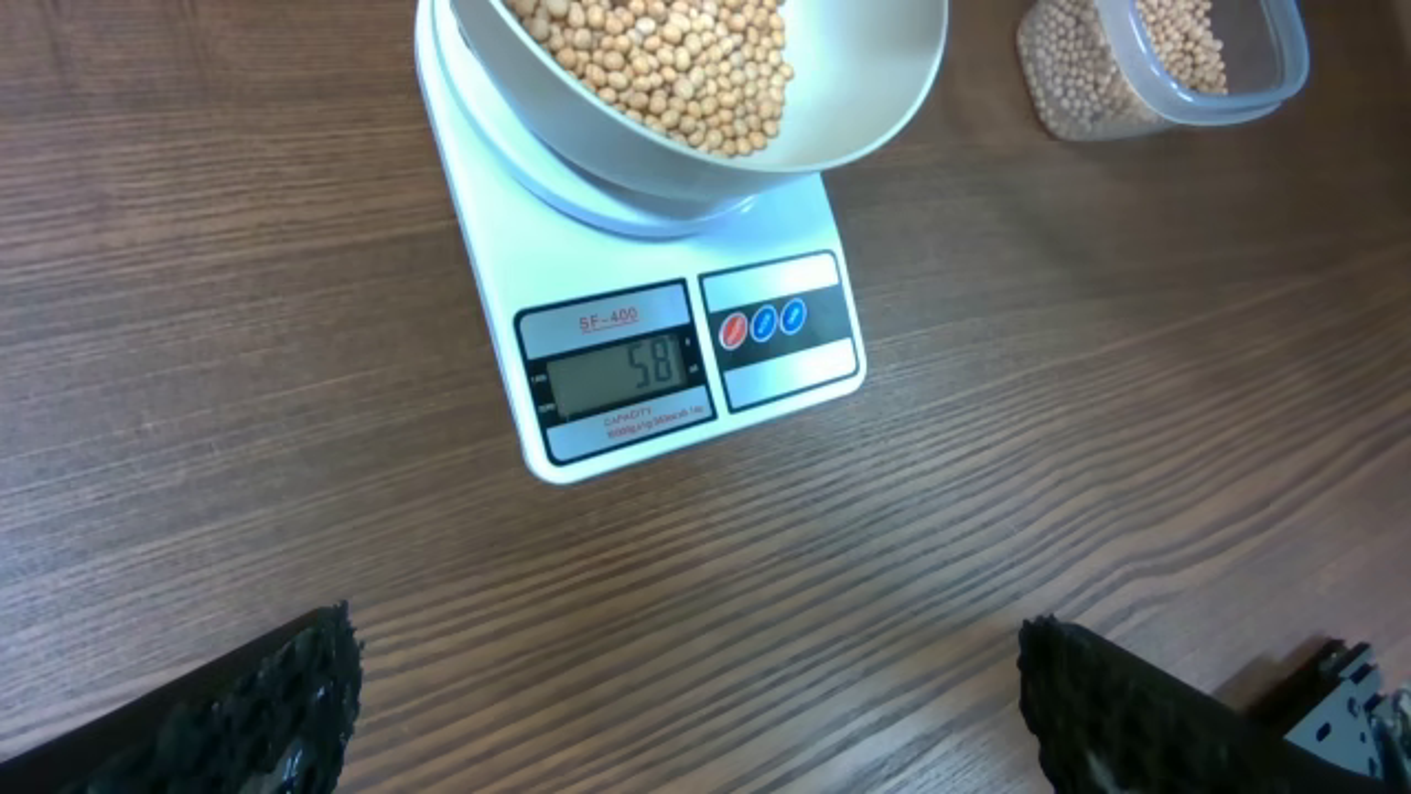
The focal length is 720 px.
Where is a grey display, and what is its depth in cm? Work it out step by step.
Pixel: (614, 376)
Opposite edges: (552, 392), (680, 358)
Apparent size = √((680 − 552)² + (392 − 358)²) = 132 px
True size ≈ 5.0 cm
Depth = focal length × true size ÷ apparent size = 720 × 5.0 ÷ 132 = 27.3 cm
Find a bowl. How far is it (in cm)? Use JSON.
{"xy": [865, 47], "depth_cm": 26.2}
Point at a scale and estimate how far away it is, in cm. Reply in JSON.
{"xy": [673, 312], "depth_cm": 27.0}
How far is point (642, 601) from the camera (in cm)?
27.0
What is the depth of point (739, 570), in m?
0.289
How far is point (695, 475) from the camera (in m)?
0.286
